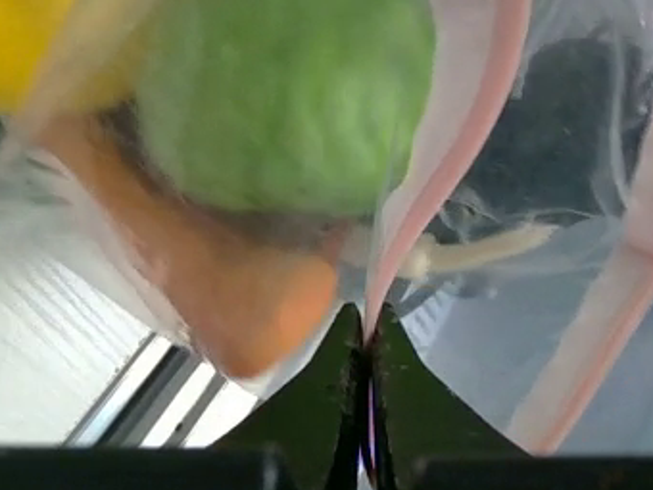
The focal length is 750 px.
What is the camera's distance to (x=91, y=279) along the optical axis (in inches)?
12.51

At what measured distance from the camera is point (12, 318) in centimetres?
29.5

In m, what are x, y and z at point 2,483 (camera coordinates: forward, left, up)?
(0.035, 0.015, -0.011)

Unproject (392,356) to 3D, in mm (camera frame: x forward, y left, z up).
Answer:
(114, -10, -17)

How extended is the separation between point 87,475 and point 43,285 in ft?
0.94

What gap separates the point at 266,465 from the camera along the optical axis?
0.04m

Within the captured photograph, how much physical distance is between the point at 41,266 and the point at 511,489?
29.5 cm

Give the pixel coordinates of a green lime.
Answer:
[292,72]

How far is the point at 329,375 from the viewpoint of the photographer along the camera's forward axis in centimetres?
10.6

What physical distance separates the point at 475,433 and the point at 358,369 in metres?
0.03

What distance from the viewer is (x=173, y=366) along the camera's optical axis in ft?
1.13

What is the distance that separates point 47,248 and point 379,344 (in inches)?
8.68

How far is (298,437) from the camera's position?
8.5cm

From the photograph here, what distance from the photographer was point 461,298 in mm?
496

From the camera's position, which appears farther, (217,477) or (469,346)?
(469,346)

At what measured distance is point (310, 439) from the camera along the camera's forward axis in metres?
0.08
